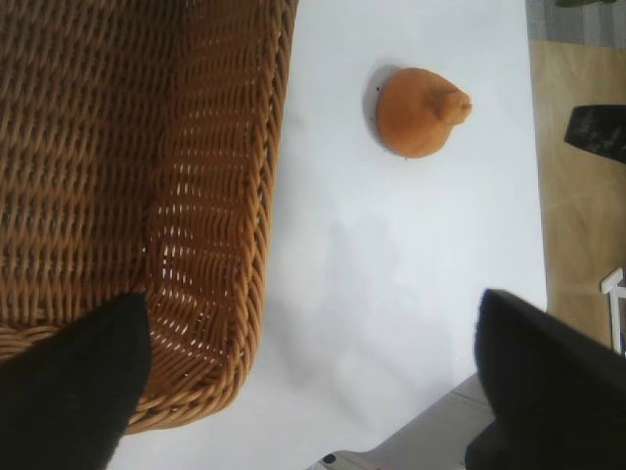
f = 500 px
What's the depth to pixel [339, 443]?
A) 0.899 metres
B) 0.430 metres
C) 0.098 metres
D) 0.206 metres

B)

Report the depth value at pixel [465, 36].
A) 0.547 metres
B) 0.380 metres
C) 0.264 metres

A)

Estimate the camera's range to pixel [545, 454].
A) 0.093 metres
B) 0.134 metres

A)

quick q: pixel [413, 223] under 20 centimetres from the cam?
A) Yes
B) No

B)

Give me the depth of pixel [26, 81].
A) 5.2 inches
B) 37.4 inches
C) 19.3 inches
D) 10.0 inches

D)

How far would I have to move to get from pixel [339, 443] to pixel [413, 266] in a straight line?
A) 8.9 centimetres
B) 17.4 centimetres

B)

